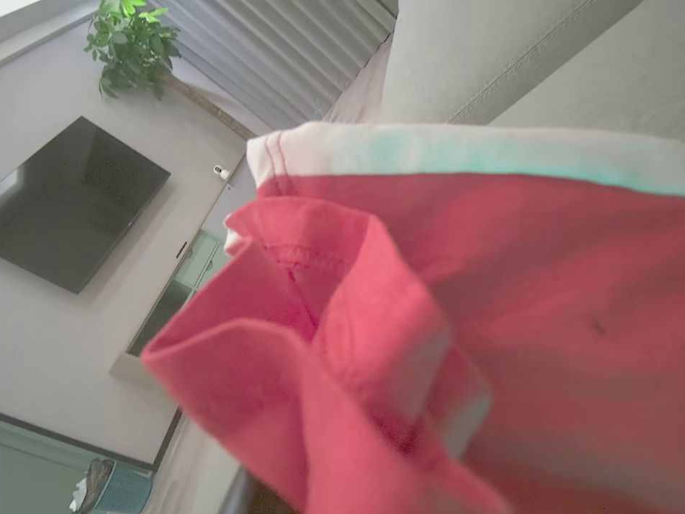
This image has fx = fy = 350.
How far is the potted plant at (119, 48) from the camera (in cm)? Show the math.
Actual size ≈ 70.0 cm
Edge pixels: (85, 47), (178, 50)
Apparent size = √((178 - 85)² + (50 - 47)²) = 93 px
Depth = focal length × actual size / apparent size = 350 × 70.0 / 93 = 263.4 cm
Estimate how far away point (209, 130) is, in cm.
329.0
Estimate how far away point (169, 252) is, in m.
2.599
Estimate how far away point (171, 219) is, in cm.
272.6
